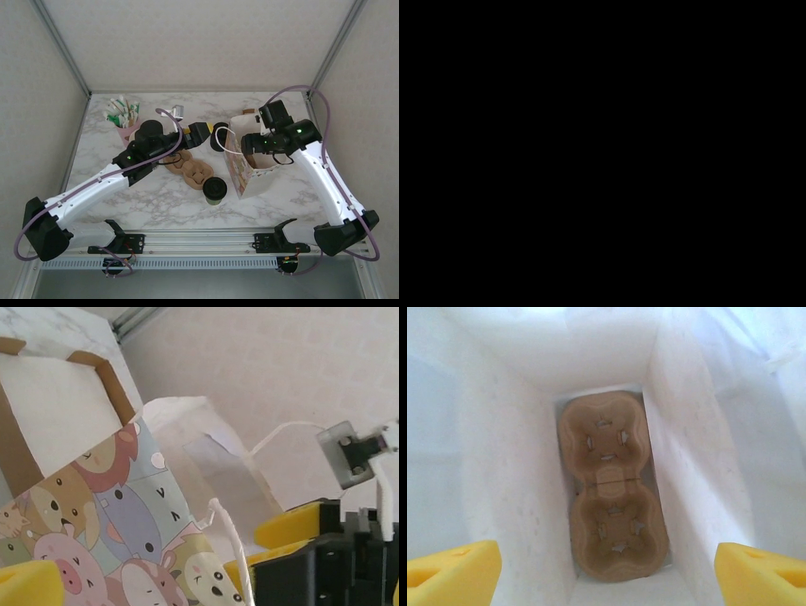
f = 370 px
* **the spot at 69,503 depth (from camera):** 239mm
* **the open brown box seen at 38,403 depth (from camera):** 477mm
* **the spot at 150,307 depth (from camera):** 792mm
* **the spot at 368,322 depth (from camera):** 608mm
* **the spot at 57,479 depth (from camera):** 240mm
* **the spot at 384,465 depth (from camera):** 604mm
